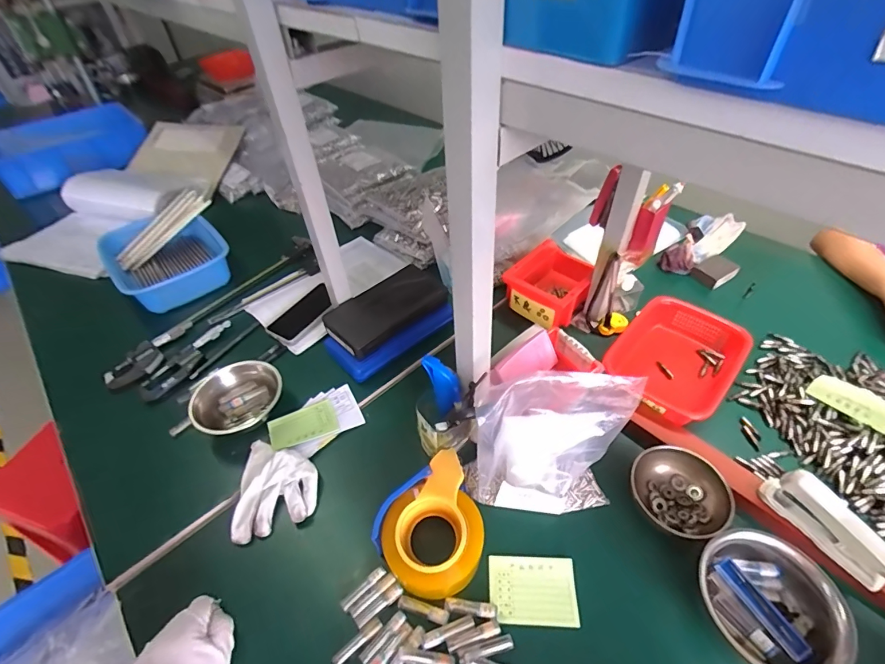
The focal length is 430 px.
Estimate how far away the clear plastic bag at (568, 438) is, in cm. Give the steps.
Edge pixels: (477, 407), (637, 407)
True size ≈ 18.7 cm
Apparent size = 637 - 477 = 160 px
Distance = focal length * true size / apparent size = 430 * 18.7 / 160 = 50.3 cm
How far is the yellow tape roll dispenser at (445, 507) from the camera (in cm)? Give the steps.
Edge pixels: (441, 450), (441, 600)
True size ≈ 17.9 cm
Apparent size = 600 - 450 = 150 px
Distance = focal length * true size / apparent size = 430 * 17.9 / 150 = 51.3 cm
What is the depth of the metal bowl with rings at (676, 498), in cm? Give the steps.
Edge pixels: (632, 493), (732, 493)
True size ≈ 12.5 cm
Apparent size = 732 - 632 = 100 px
Distance = focal length * true size / apparent size = 430 * 12.5 / 100 = 53.8 cm
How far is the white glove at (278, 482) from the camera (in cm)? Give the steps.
Edge pixels: (260, 440), (261, 538)
True size ≈ 13.2 cm
Apparent size = sqrt((261 - 260)^2 + (538 - 440)^2) = 98 px
Distance = focal length * true size / apparent size = 430 * 13.2 / 98 = 57.9 cm
